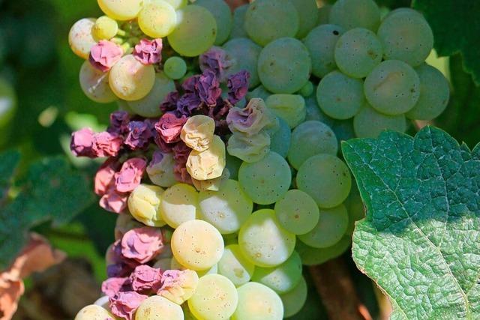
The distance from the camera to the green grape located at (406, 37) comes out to 11 in.
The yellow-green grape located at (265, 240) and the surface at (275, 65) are 2 in apart.
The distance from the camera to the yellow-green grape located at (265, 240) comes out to 10 in.
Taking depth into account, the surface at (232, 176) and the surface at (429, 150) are 2 in apart.
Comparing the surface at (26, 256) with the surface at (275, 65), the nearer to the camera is the surface at (275, 65).
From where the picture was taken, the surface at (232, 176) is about 10 in away.
